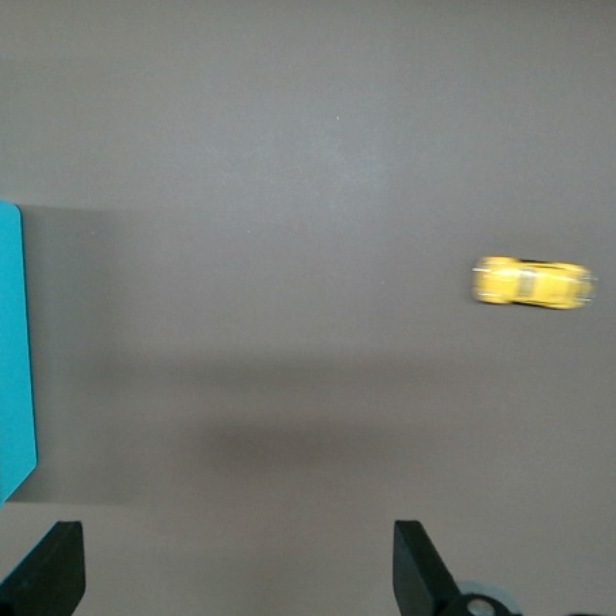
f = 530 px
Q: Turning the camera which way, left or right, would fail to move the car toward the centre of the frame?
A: left
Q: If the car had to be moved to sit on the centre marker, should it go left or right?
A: left
